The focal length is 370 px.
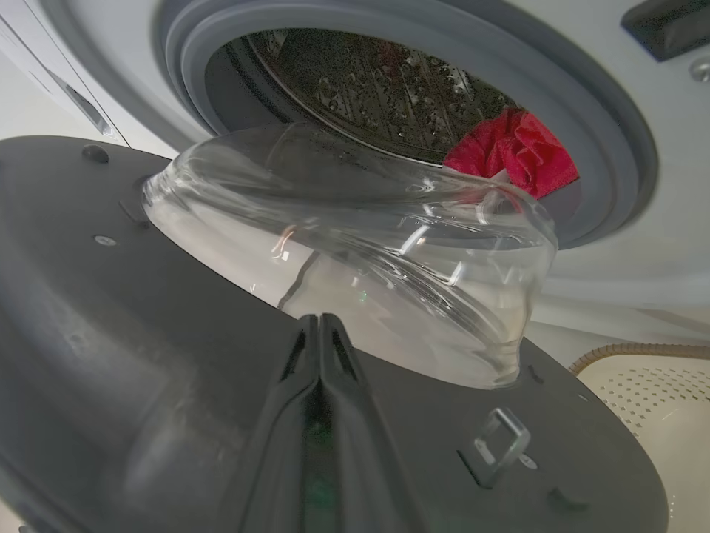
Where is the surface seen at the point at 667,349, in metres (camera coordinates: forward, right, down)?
(0.430, 0.339, 0.091)

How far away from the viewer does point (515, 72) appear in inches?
5.44

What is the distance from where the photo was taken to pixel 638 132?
15.0 cm

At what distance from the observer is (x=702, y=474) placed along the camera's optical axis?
0.433 meters

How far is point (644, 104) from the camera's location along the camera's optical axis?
0.135m

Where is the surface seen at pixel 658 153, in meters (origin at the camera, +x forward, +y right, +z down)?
(0.159, 0.122, -0.046)

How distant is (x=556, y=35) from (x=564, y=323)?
0.593 m

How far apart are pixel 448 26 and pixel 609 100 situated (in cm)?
6.3

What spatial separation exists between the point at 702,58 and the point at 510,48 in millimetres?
52

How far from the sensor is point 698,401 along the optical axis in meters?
0.422

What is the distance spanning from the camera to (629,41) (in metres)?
0.114

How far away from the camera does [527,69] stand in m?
0.135

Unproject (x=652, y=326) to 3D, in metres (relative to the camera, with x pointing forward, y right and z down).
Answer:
(0.409, 0.307, 0.062)

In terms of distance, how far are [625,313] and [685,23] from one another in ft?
1.272

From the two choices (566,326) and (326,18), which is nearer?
(326,18)

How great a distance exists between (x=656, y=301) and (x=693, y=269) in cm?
9.9

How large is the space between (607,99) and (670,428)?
18.85 inches

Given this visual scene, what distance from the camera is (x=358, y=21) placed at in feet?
0.461

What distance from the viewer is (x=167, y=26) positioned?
18.6cm
